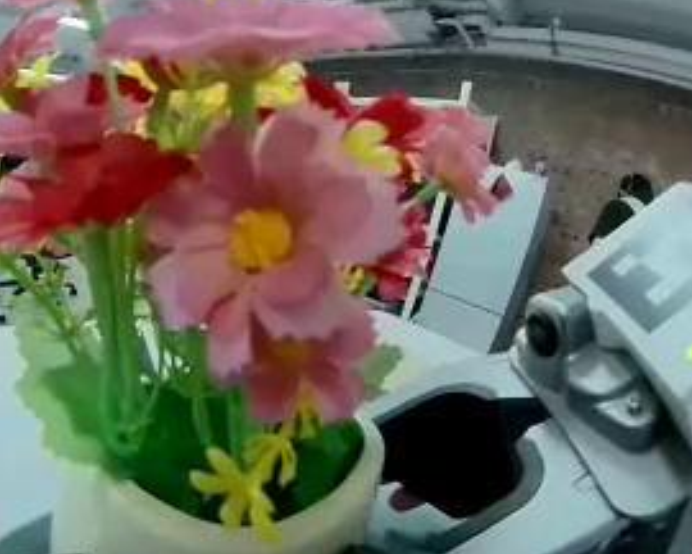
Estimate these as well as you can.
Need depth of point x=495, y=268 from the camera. The camera is 2.5 meters from point x=495, y=268.
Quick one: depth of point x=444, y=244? Looks like 2.7 meters.
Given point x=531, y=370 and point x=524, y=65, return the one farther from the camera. Probably point x=524, y=65.
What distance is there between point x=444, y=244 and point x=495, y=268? Estimated: 0.4 meters.
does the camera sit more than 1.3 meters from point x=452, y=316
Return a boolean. true
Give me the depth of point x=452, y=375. Somewhere near 0.2 meters.
